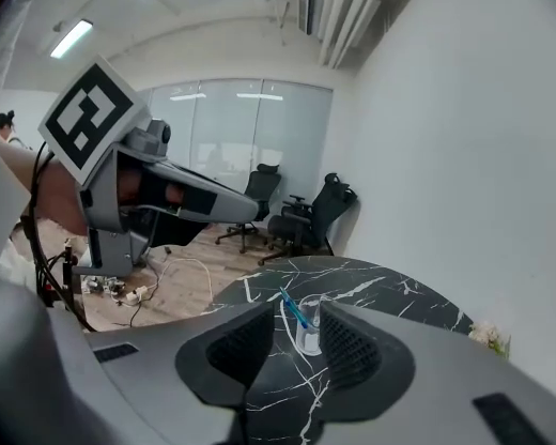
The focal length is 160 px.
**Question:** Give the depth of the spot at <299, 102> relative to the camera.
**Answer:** ~2241 millimeters.

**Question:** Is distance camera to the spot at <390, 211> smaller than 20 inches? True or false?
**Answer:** False.

